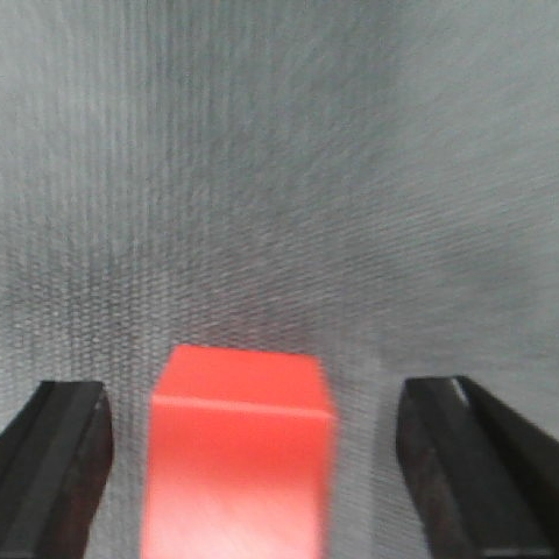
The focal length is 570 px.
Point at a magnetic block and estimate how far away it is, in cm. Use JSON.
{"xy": [243, 419], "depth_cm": 10.0}
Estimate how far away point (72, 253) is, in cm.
12.8
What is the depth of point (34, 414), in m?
0.100
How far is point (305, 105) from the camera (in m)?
0.124
